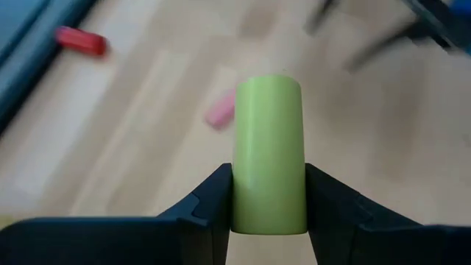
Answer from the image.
the green cylinder at pixel (268, 169) major axis length: 0.057 m.
the small red block at pixel (77, 40) actual length: 0.072 m.
gripper opening for the small red block at pixel (77, 40): 0.030 m.
camera range to the green cylinder at pixel (268, 169): 0.081 m.
the small red block at pixel (77, 40) camera depth: 0.341 m.
the green cylinder at pixel (268, 169) - width: 0.026 m.
